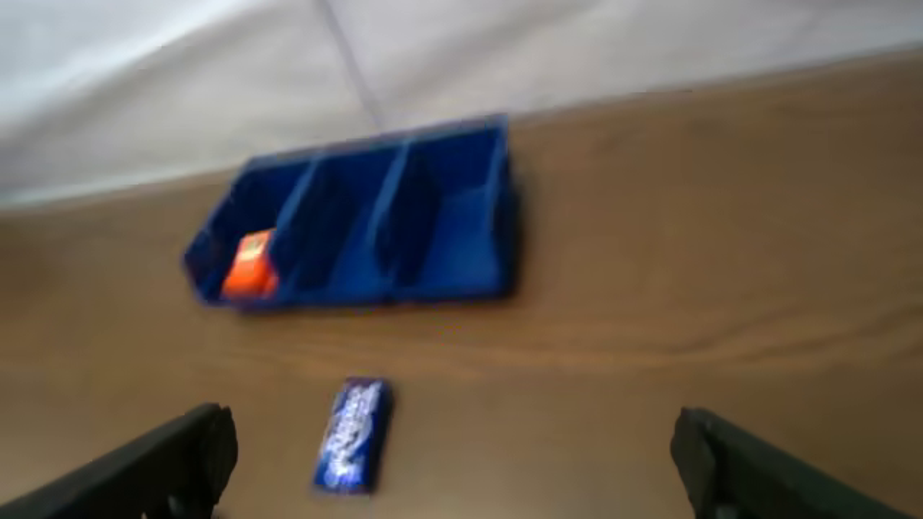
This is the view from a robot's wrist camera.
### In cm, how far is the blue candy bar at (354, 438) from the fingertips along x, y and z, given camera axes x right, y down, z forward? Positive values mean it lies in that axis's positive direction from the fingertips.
(-7.2, 8.9, 22.2)

